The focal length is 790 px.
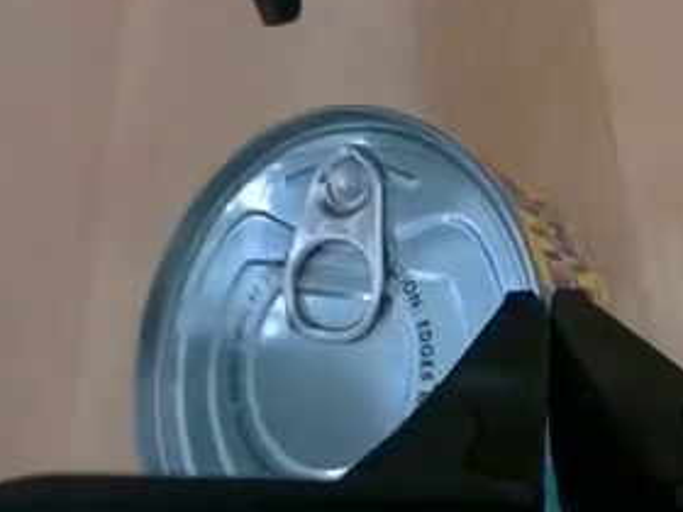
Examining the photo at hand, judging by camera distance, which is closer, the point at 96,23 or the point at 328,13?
the point at 328,13

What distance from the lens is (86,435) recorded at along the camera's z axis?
7.97 inches

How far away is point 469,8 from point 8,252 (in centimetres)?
14.2

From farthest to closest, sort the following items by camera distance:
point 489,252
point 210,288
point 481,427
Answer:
point 210,288 > point 489,252 > point 481,427

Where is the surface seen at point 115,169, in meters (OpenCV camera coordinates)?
(-0.061, -0.024, 0.229)

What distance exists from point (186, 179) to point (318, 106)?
4.0 centimetres

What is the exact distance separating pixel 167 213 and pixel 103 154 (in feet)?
0.102

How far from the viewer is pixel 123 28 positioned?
0.815ft

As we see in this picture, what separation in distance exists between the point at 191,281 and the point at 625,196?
9.4cm

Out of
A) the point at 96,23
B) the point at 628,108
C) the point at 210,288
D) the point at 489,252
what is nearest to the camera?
the point at 489,252

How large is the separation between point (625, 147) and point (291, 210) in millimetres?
84

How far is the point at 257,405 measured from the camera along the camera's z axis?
0.434ft

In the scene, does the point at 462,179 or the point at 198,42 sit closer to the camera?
the point at 462,179

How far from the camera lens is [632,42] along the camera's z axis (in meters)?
0.181

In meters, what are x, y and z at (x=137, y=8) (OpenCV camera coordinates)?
(-0.061, -0.076, 0.249)

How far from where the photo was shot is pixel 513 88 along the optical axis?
19.0 cm

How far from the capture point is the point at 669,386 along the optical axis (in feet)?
0.250

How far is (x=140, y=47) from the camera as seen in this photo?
9.56 inches

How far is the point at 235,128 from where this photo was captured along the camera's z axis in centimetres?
21.8

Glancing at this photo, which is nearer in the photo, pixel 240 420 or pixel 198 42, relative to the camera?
pixel 240 420

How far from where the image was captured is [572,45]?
0.614ft

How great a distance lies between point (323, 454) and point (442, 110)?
100mm

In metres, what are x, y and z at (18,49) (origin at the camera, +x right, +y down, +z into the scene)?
(-0.100, -0.065, 0.262)
